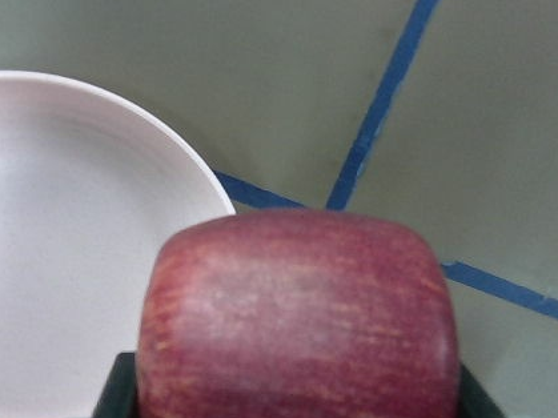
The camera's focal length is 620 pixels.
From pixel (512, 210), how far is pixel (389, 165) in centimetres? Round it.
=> 7
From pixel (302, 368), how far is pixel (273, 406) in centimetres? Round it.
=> 1
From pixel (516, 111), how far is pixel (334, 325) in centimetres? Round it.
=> 23
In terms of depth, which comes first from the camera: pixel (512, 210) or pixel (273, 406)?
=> pixel (273, 406)
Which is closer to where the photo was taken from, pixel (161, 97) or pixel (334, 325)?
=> pixel (334, 325)
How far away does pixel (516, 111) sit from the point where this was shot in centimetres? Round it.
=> 31
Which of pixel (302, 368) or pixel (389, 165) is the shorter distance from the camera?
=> pixel (302, 368)
